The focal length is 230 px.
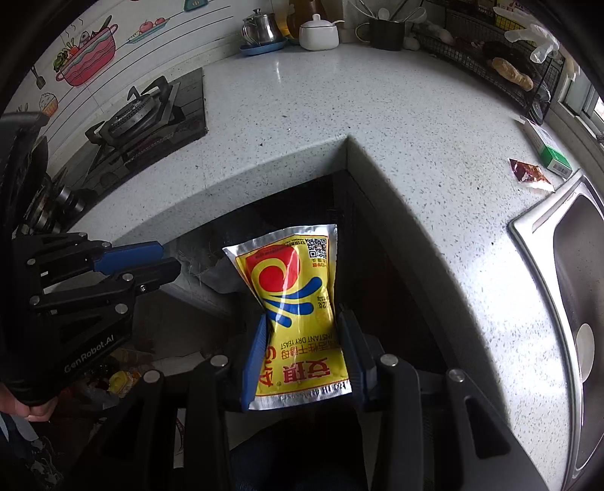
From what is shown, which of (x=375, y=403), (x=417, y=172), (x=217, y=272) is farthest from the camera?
(x=217, y=272)

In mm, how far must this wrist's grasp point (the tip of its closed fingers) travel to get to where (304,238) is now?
49

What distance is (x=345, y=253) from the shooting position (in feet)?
1.500

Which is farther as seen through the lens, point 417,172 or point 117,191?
point 117,191

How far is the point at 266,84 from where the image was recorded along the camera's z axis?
0.284 metres

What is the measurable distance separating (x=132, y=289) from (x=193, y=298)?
16.12 inches

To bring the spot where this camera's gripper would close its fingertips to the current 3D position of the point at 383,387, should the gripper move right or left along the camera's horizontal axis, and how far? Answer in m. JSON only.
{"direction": "right", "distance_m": 0.026}

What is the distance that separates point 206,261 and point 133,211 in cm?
25.1

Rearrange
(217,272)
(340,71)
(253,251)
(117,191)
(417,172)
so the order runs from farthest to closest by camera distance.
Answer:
(217,272) → (340,71) → (117,191) → (417,172) → (253,251)

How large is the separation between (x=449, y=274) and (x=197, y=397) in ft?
0.538

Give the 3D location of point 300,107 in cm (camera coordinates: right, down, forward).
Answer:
(-0.5, -18.6, 23.8)

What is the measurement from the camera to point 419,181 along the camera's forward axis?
0.571 ft

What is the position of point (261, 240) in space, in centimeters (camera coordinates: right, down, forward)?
(-2.5, -1.1, 13.4)

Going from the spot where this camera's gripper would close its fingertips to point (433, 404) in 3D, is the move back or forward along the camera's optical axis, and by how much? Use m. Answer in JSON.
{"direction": "back", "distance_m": 0.068}

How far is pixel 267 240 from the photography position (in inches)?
5.24

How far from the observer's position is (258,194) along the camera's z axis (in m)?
0.238

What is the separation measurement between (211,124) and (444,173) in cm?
28.3

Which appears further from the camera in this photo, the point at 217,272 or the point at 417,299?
the point at 217,272

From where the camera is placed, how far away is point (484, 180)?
0.169 m

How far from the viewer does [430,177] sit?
17.5 cm

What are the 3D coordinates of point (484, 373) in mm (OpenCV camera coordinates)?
(134, 84, 115)

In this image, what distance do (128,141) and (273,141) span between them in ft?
0.932

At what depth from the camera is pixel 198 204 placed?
0.214 meters

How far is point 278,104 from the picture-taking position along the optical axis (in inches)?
9.80

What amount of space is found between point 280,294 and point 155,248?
0.350 ft

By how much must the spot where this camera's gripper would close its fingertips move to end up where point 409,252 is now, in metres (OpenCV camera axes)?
(0.090, -0.043, 0.055)
